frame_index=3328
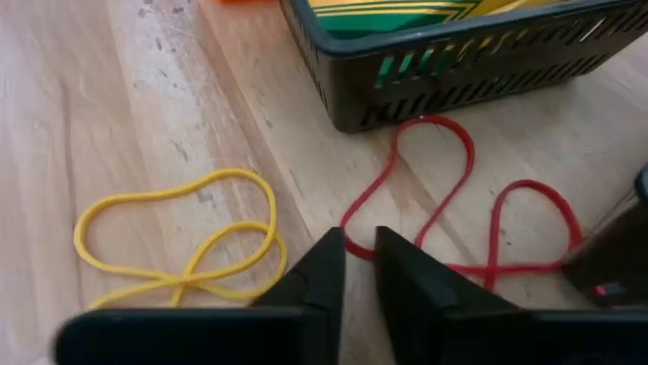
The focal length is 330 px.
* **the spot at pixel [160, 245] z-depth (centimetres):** 9.8
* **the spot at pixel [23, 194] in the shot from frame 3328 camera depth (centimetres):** 10.6
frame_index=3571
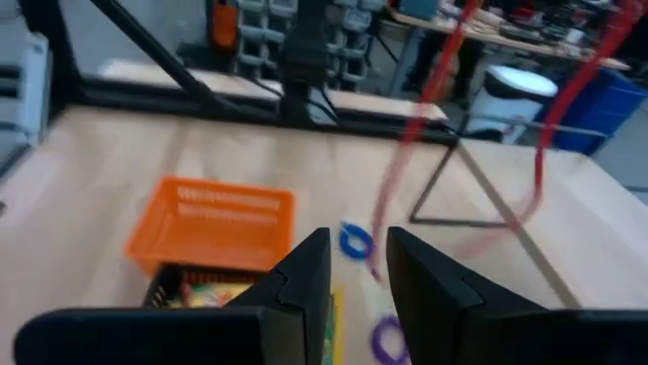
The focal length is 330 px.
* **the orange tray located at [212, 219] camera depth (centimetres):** 40.1
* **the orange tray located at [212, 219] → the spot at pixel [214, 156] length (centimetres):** 13.6
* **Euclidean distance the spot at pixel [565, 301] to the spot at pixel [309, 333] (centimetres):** 26.8
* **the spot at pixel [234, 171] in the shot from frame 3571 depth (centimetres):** 48.6
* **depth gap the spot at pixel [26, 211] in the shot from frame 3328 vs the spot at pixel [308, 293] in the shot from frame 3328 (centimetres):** 4.0
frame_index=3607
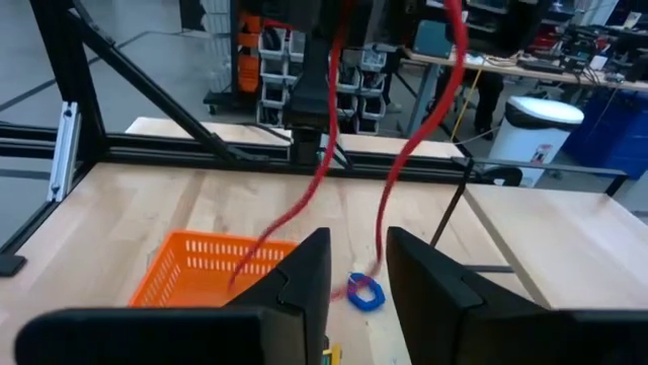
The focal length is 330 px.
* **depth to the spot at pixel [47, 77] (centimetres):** 250.6
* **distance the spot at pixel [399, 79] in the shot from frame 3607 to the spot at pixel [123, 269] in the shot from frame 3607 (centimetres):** 342.2
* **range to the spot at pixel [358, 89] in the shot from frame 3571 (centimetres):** 251.7
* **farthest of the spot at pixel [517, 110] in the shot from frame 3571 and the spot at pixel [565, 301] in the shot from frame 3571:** spot at pixel [517, 110] in the shot from frame 3571
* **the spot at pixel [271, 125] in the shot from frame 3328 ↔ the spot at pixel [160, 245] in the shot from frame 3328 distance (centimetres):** 5.6
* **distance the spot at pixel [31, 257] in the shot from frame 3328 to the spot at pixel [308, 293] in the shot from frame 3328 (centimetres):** 9.0
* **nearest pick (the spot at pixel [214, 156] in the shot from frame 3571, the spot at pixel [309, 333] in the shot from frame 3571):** spot at pixel [309, 333] in the shot from frame 3571
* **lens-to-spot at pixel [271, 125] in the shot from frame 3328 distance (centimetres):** 12.2
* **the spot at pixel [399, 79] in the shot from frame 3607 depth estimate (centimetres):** 343.5
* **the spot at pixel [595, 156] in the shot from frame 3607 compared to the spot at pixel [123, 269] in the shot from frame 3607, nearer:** spot at pixel [123, 269] in the shot from frame 3607
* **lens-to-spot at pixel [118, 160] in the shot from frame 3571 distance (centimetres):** 45.2
